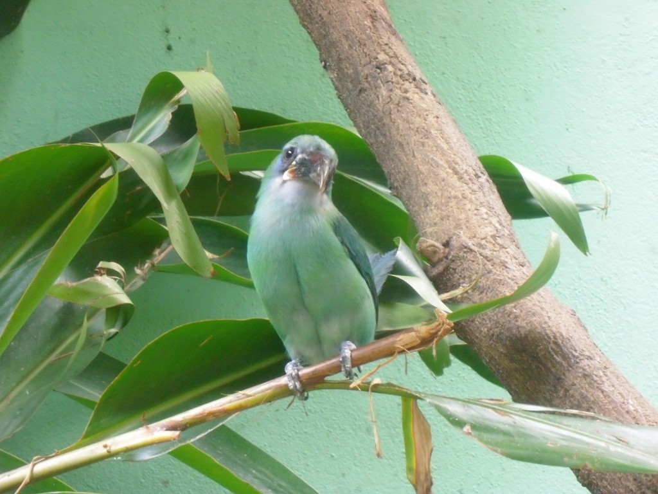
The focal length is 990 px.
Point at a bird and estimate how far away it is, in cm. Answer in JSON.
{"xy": [311, 262], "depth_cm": 45.8}
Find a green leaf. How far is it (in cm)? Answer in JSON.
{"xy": [188, 372], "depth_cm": 44.1}
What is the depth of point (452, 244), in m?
0.45
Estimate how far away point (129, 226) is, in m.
0.48
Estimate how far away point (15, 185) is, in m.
0.43
